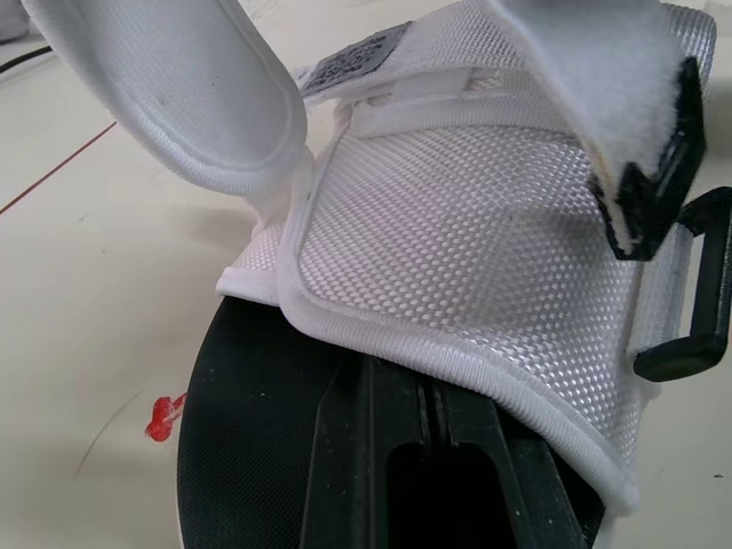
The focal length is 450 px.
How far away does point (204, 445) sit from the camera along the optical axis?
95 mm

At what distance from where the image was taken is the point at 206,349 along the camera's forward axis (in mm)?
108

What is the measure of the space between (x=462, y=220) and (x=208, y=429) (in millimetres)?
69

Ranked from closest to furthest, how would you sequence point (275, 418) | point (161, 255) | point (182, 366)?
point (275, 418), point (182, 366), point (161, 255)

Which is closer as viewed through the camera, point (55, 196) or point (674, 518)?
point (674, 518)

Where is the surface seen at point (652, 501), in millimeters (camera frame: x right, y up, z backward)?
(55, -43, -85)

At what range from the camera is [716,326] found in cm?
7.1

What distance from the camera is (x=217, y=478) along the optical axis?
0.09 m

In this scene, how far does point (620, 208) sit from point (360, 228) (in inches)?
1.76

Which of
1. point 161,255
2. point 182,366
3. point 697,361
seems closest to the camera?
point 697,361

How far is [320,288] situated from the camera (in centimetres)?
8.1

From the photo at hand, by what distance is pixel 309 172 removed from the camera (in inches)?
4.26

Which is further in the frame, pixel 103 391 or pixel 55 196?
pixel 55 196

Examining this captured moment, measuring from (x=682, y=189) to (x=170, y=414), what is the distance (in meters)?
0.12

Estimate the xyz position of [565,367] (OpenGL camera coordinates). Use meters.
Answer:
(0.033, -0.015, -0.073)

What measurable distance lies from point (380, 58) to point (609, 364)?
0.08 metres

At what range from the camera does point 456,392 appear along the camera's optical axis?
0.07m

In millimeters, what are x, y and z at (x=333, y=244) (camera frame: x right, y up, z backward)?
(-6, 6, -87)

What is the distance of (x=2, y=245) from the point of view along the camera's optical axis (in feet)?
0.55

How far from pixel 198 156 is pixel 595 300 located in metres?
0.08

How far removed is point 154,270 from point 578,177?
13.0 centimetres

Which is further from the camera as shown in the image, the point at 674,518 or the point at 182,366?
the point at 182,366

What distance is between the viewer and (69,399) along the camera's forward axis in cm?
11.6
